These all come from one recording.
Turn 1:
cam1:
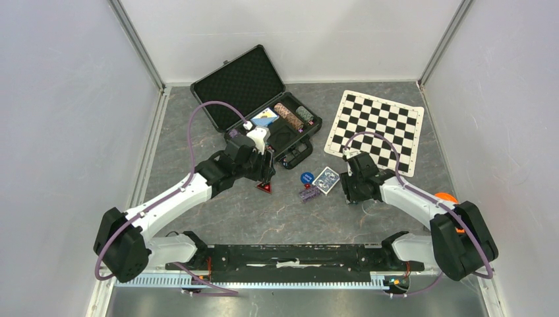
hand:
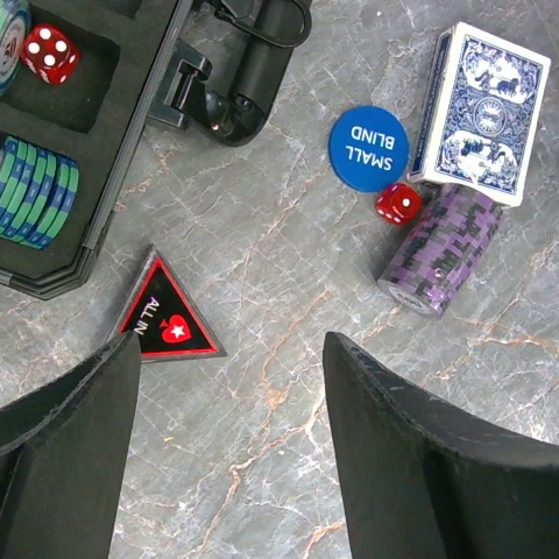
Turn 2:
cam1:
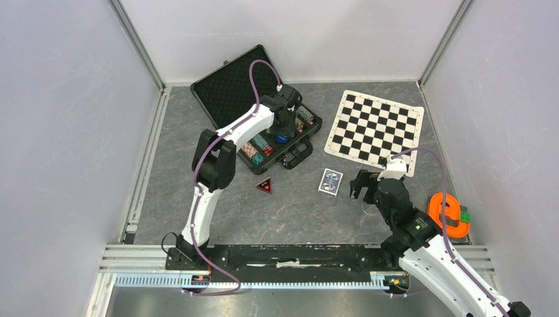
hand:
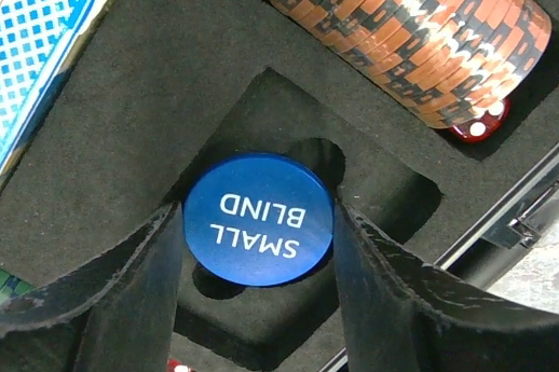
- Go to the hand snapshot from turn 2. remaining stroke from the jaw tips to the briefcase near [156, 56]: 1.6 centimetres.
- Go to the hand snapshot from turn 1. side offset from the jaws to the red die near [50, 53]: Left 7.4 centimetres.
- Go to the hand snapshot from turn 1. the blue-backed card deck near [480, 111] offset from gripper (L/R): Right 14.1 centimetres.
